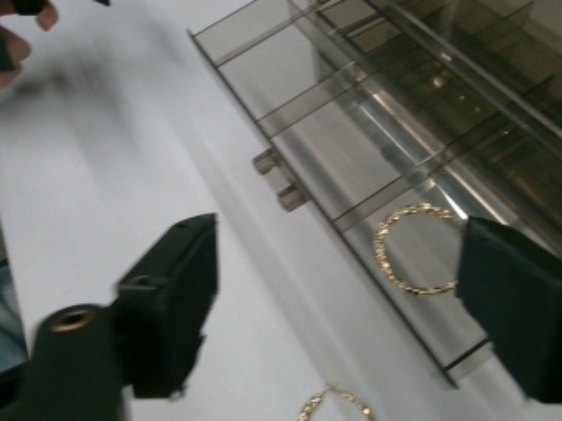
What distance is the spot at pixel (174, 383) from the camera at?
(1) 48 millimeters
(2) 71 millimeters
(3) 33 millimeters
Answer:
2
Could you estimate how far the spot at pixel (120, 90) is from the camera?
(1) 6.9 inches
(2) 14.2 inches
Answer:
2
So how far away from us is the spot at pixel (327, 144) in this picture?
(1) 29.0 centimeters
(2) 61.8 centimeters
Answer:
1
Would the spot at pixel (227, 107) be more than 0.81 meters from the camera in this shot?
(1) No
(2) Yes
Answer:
1
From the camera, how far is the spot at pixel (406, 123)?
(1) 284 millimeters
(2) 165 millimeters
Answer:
1
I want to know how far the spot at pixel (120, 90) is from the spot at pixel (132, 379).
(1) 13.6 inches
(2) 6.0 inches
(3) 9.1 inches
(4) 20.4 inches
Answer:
1
